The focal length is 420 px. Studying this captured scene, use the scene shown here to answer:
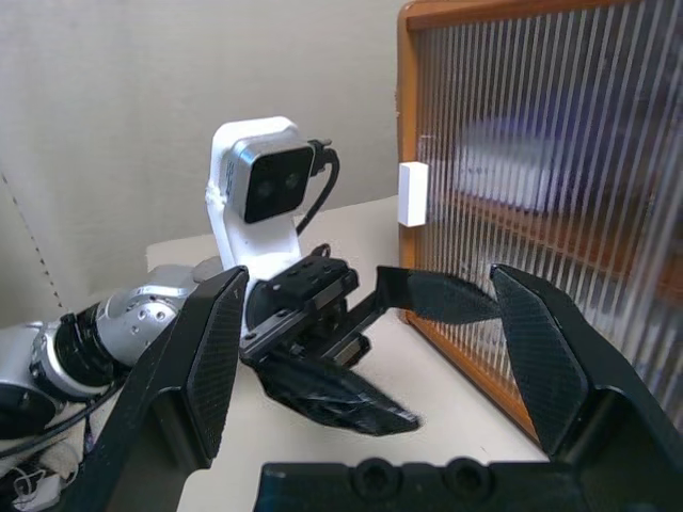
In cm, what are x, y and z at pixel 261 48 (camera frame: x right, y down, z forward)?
(-14.9, -41.6, 83.9)

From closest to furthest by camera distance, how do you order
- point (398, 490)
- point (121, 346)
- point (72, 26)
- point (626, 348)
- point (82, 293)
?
point (398, 490) < point (626, 348) < point (121, 346) < point (72, 26) < point (82, 293)

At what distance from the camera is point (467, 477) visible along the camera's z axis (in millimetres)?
63

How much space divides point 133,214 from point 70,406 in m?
0.651

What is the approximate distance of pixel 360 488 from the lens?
0.199ft

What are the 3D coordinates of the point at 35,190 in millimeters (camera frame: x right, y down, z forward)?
(-581, -124, 801)

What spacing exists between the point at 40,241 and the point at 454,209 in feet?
2.817

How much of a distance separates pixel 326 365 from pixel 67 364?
216 mm

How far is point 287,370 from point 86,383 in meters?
0.200

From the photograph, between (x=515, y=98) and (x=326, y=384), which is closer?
(x=326, y=384)

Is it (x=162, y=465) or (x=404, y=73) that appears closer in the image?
(x=162, y=465)

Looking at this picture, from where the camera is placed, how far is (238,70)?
840 mm

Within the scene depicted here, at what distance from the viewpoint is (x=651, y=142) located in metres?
0.183

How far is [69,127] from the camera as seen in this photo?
78.2cm

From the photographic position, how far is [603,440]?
0.070m

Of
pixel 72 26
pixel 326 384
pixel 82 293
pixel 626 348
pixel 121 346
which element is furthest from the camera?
pixel 82 293

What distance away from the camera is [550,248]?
24.5 cm

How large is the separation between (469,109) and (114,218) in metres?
0.808

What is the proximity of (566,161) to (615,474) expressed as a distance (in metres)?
0.194

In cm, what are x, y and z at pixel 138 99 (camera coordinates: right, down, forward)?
(-38.2, -30.0, 80.3)

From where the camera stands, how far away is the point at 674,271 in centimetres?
18.8

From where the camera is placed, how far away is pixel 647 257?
0.198 m
